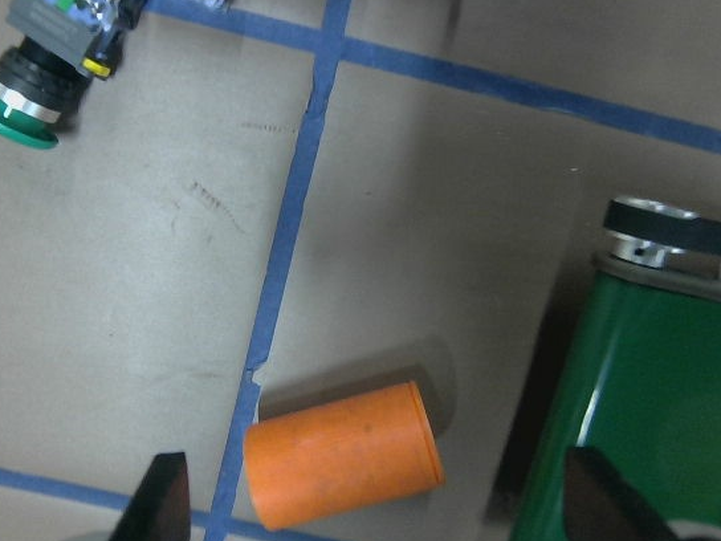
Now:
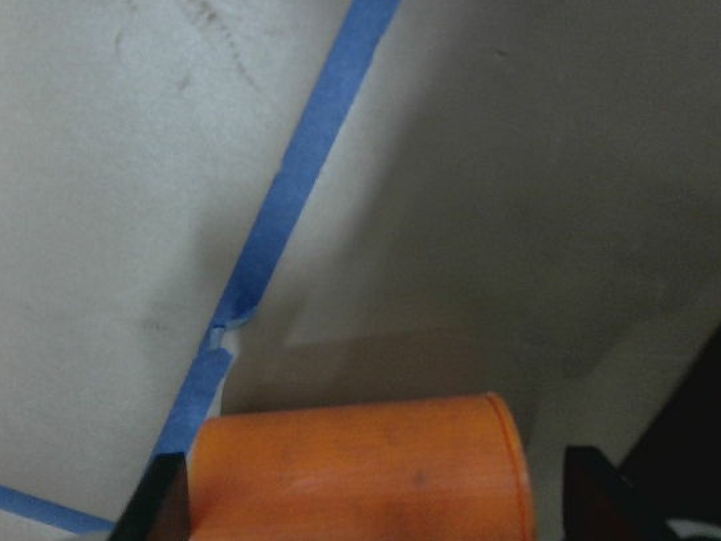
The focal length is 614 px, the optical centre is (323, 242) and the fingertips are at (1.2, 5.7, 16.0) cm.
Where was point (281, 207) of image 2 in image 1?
[271, 295]
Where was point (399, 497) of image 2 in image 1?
[358, 440]
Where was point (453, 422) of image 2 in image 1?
[385, 396]
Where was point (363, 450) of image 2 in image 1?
[336, 419]
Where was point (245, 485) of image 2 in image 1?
[274, 451]
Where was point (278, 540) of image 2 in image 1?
[295, 475]
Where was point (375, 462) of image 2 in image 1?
[343, 424]
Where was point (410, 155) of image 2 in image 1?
[334, 253]
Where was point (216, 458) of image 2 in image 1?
[256, 438]
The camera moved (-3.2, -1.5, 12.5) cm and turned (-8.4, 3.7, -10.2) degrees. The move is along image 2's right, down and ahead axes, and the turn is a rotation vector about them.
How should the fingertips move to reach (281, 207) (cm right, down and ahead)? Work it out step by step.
In image 1: (271, 295)
Lens distortion: small
Corrected for the turn = (271, 295) rotated by (8.4, -3.7, 10.2) degrees = (230, 192)
Shift in x = 230 − 281 = -51 px
Pixels from centre = 230 − 323 = -93 px
Depth = (focal length × move right − pixels from centre × move ahead) / shift = (614 × (-3.2) − (-93) × 12.5) / (-51) = (-1964.8 − (-1162.5)) / (-51) = -802.3 / (-51) = 15.7 cm
Right of the camera = (x − centre x) × depth / focal length = (281 − 323) × 15.7 / 614 = -1.1 cm
Down from the camera = (y − centre y) × depth / focal length = (207 − 242) × 15.7 / 614 = -0.9 cm
Offset = (right, down, depth) − fingertips = (-1.1, -0.9, 15.7) − (1.2, 5.7, 16.0) = (-2.3, -6.6, -0.3) cm
Between the fingers? no
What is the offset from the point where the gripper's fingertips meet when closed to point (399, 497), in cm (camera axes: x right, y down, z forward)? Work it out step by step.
In image 1: (358, 440)
Lens distortion: small
Corrected for the turn = (358, 440) rotated by (8.4, -3.7, 10.2) degrees = (291, 344)
Shift in y = 344 − 497 = -153 px
Pixels from centre = 344 − 242 = 102 px
Depth = (focal length × move down − pixels from centre × move ahead) / shift = (614 × (-1.5) − 102 × 12.5) / (-153) = (-921 − 1275) / (-153) = -2196 / (-153) = 14.4 cm
Right of the camera = (x − centre x) × depth / focal length = (399 − 323) × 14.4 / 614 = 1.8 cm
Down from the camera = (y − centre y) × depth / focal length = (497 − 242) × 14.4 / 614 = 6.0 cm
Offset = (right, down, depth) − fingertips = (1.8, 6.0, 14.4) − (1.2, 5.7, 16.0) = (0.6, 0.3, -1.6) cm
Between the fingers? yes
